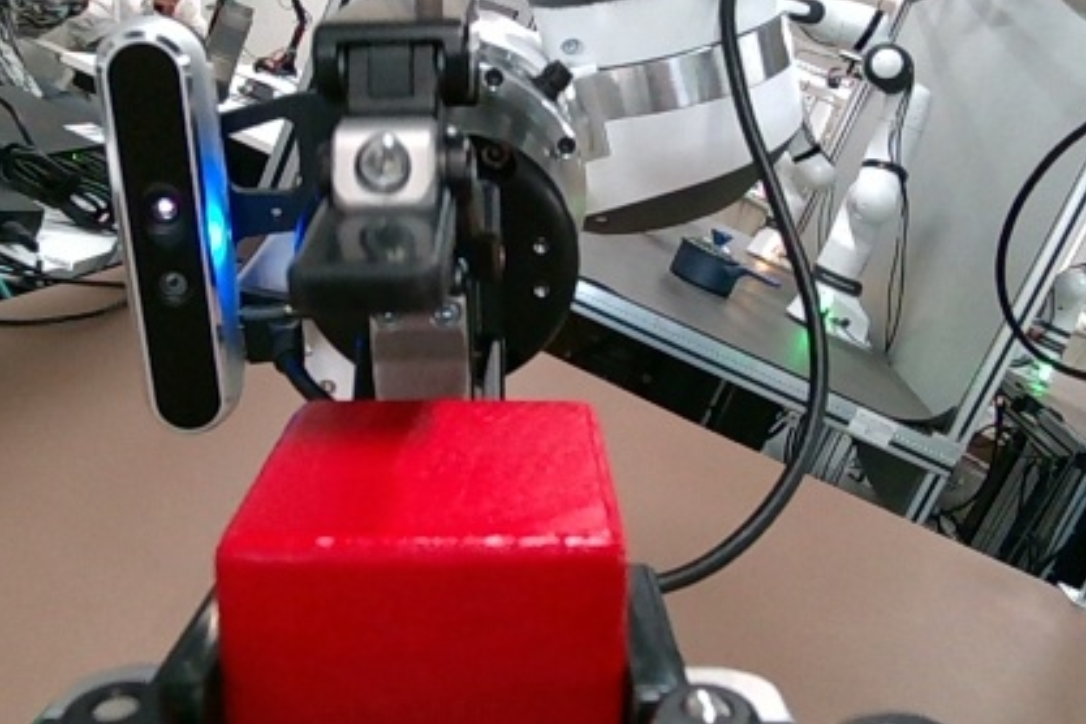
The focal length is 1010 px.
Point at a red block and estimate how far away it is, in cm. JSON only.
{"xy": [420, 563], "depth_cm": 11.2}
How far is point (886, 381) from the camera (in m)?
2.25
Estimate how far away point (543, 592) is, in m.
0.11
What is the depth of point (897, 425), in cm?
193.7
